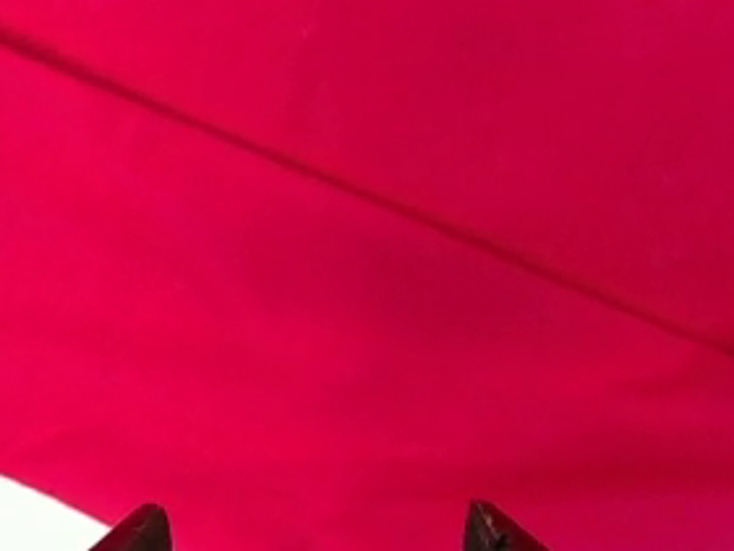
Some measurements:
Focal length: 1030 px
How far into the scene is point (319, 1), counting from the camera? 21.0 centimetres from the camera.
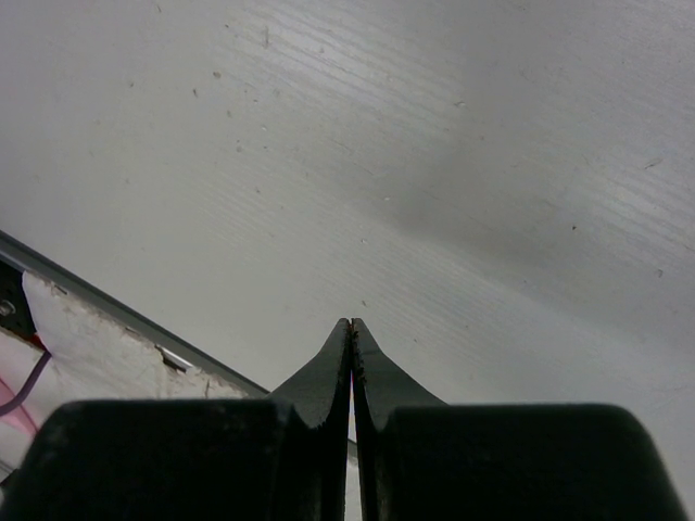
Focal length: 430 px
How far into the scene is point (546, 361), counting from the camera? 19.1 centimetres from the camera.
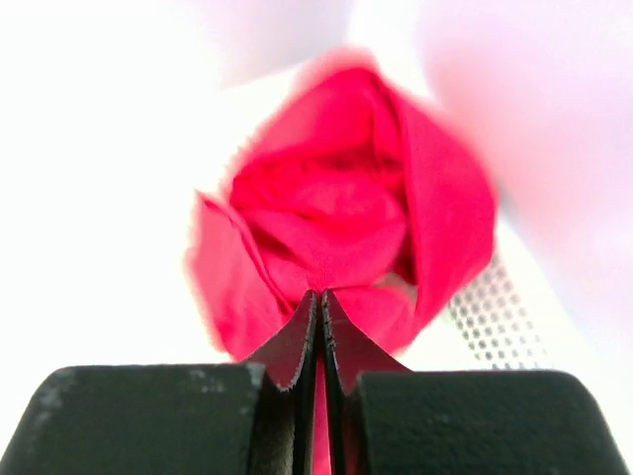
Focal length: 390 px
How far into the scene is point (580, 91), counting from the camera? 18.5 centimetres from the camera.
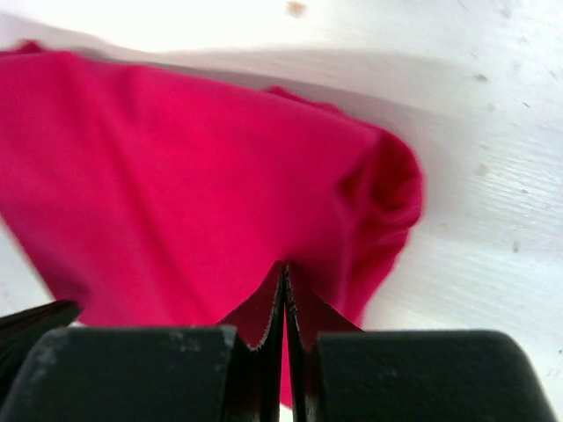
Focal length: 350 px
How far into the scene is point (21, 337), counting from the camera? 20.8 centimetres from the camera.
